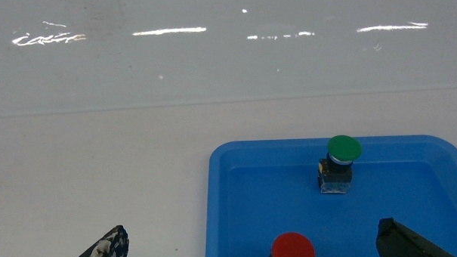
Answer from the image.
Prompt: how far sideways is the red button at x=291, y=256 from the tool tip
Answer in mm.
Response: Probably 47 millimeters right.

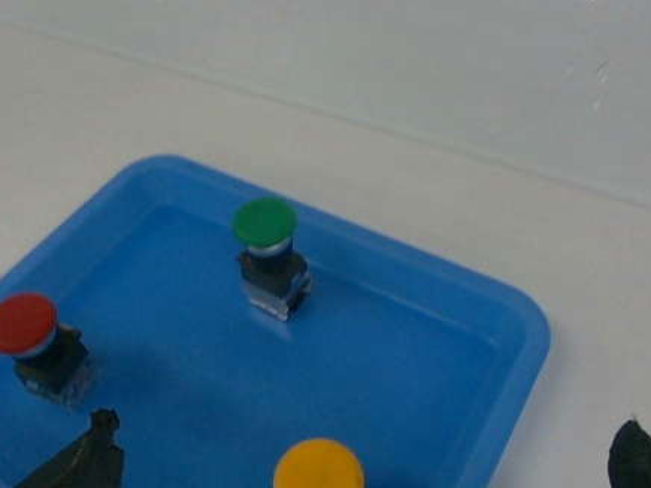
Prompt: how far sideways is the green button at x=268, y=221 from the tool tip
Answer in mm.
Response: Probably 34 millimeters left.

